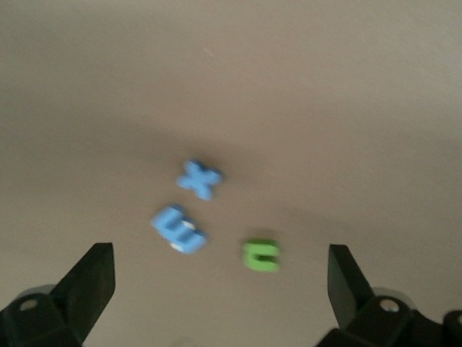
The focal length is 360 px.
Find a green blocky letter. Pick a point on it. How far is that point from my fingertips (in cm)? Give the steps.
Where the fingertips would meet: pixel (221, 265), depth ≈ 16.4 cm
Green blocky letter: pixel (260, 255), depth ≈ 28.4 cm
Forward = object depth - fingertip depth = 28.4 - 16.4 = 12.0 cm
Right of the fingertips ≈ 2.4 cm
Down from the fingertips ≈ 3.8 cm
Total distance = √(forward² + right² + down²) = √(12.0² + 2.4² + 3.8²) = 12.8 cm
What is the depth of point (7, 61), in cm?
26.4
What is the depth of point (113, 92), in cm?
26.4
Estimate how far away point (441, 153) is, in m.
0.256
